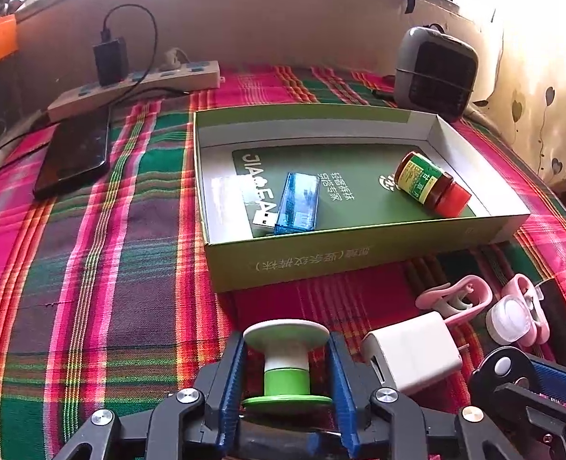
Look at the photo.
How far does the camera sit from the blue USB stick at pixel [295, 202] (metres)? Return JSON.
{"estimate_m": 0.168}
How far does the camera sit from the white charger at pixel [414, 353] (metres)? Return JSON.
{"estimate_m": 0.106}
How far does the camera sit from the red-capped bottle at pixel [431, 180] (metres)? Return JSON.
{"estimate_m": 0.185}
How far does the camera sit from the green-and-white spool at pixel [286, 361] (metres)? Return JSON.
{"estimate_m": 0.097}
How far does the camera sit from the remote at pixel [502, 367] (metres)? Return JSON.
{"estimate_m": 0.101}
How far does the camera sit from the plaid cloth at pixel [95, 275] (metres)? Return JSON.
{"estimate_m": 0.142}
